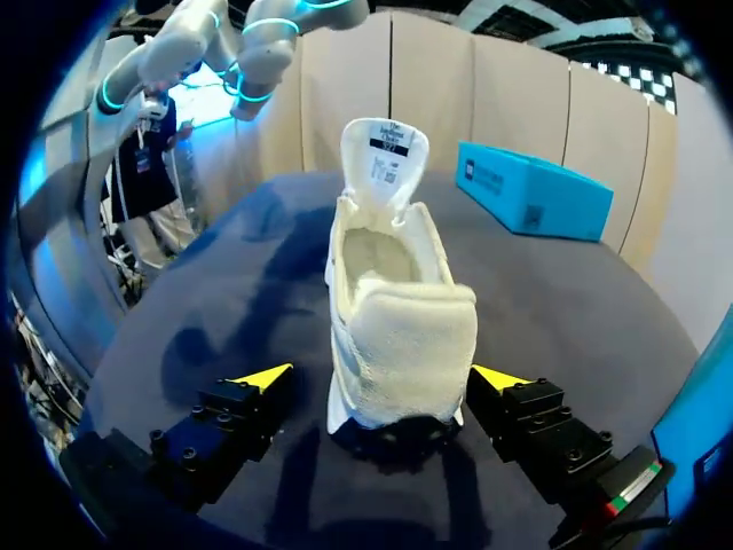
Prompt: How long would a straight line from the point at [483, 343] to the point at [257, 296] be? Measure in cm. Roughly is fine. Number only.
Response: 25

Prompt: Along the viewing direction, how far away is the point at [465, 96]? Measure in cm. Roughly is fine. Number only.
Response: 133

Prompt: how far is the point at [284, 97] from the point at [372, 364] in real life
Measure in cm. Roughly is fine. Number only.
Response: 213

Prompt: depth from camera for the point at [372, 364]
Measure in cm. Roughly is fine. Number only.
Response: 8

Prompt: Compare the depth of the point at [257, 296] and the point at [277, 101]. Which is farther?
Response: point at [277, 101]

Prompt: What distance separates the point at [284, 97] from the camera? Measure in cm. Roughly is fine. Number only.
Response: 139

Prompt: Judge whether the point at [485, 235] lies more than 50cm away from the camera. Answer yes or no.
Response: No.

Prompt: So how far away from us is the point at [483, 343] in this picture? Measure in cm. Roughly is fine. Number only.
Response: 21

